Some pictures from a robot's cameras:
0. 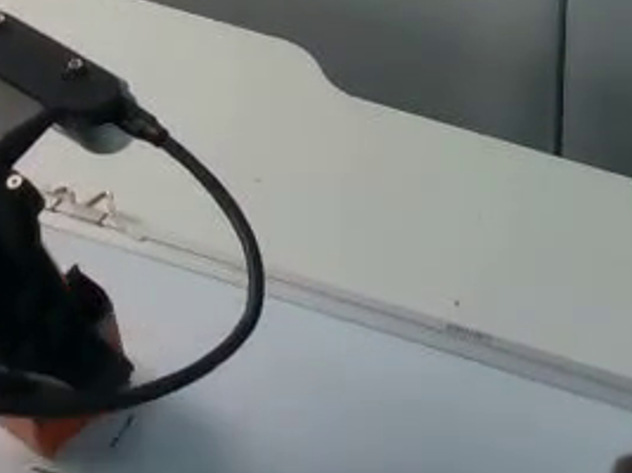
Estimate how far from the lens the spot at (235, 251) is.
709 millimeters
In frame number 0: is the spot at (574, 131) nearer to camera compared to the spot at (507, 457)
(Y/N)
N
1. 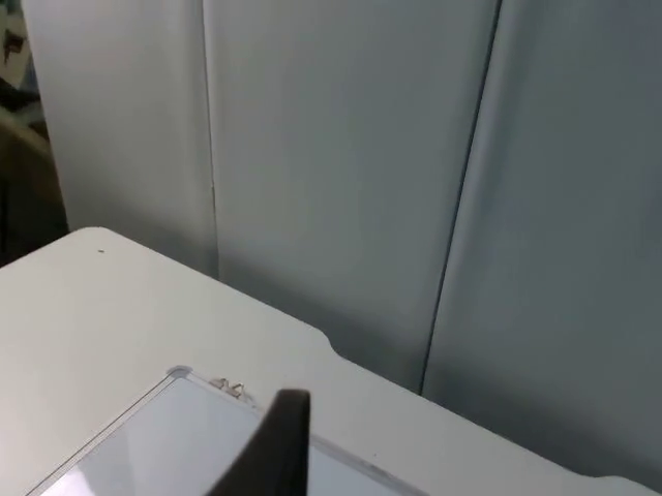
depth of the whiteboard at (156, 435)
729 millimeters
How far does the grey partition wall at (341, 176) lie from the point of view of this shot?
799 millimeters
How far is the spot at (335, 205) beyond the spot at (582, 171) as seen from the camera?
207 millimeters
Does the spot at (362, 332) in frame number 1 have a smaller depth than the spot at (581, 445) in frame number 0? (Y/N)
N
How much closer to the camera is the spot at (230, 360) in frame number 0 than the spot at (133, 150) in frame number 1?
358 millimeters
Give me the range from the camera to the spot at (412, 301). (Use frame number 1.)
833 millimeters
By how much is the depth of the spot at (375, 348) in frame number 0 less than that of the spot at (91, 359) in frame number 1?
172 millimeters
